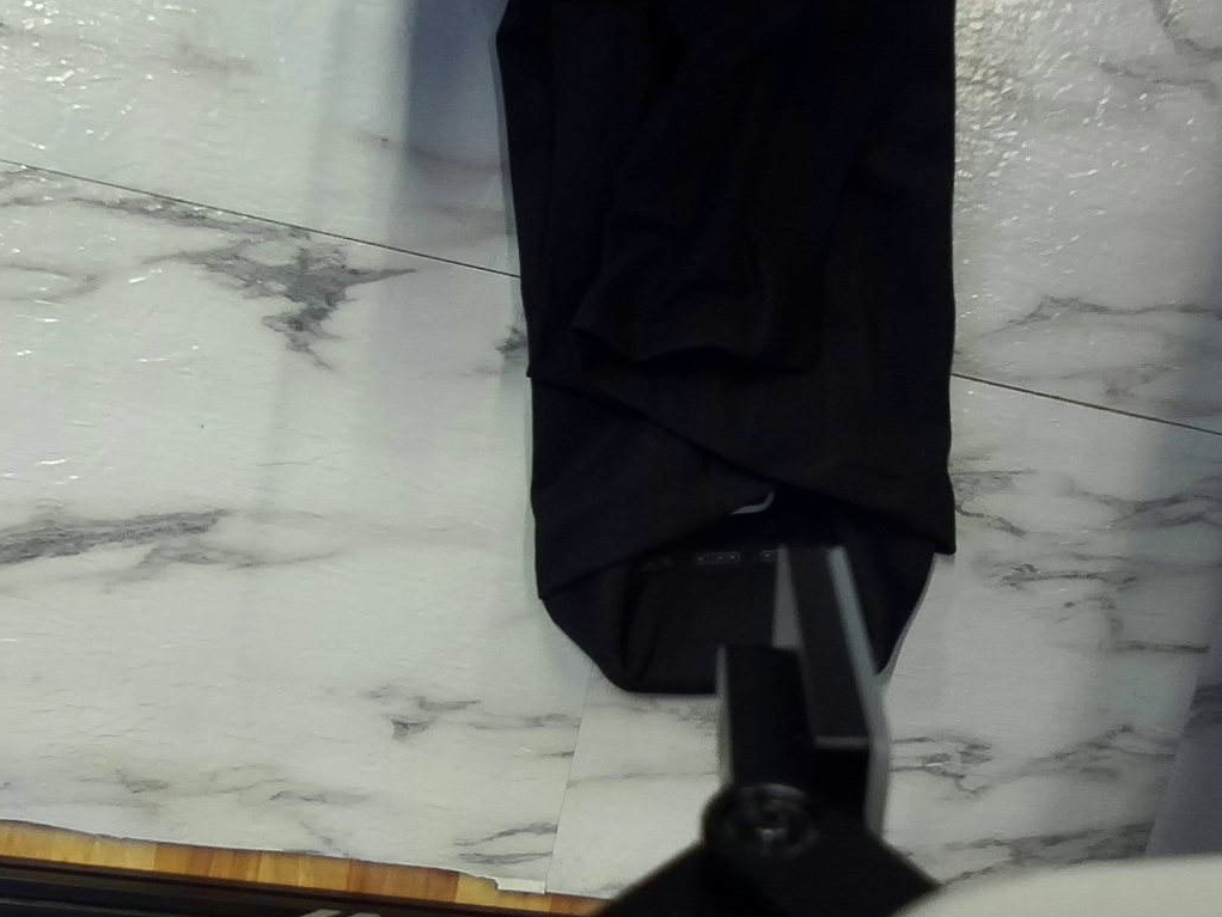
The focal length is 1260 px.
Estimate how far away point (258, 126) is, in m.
0.498
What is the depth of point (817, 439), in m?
0.531
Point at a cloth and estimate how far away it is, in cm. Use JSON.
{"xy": [723, 48], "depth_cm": 47.9}
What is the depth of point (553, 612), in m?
0.555
